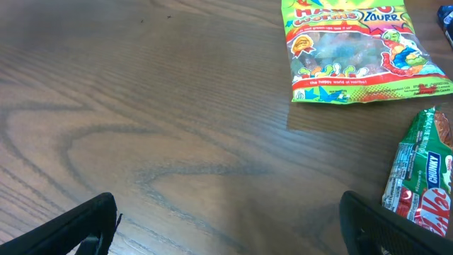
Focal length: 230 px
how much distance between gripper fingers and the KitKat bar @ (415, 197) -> It measures 144 mm.
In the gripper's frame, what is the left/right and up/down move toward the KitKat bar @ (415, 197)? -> Move 130 mm to the right and 37 mm down.
